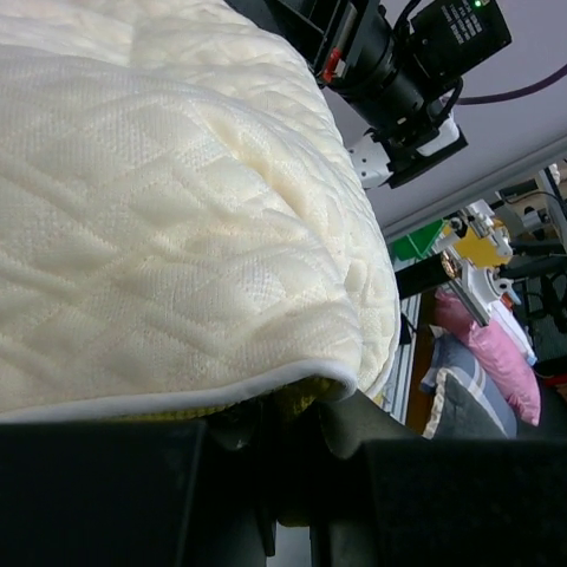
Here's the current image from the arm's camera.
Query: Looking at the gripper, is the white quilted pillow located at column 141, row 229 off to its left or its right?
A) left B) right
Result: A) left
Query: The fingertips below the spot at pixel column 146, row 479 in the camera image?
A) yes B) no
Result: B) no
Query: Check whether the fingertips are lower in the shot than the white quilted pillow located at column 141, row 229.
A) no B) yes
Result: B) yes
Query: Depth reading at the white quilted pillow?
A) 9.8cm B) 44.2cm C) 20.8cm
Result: A) 9.8cm
